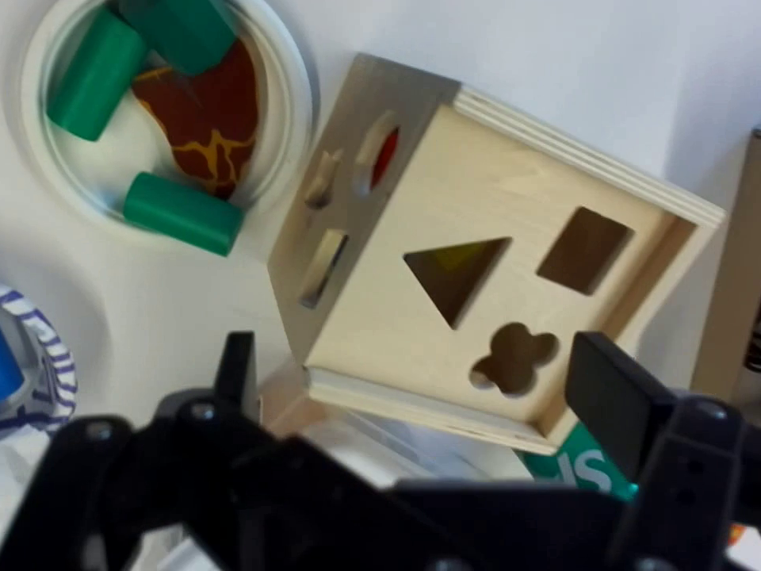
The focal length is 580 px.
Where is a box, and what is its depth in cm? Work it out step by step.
Pixel: (376, 317)
Edges: (404, 421), (546, 126)
Size in pixels = √((546 - 404)² + (421 - 126)²) = 327 px
Physical size ≈ 13.9 cm
Depth = focal length · physical size / size in pixels = 580 · 13.9 / 327 = 24.7 cm
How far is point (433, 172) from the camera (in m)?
0.224
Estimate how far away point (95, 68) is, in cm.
28.2
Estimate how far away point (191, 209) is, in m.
0.314
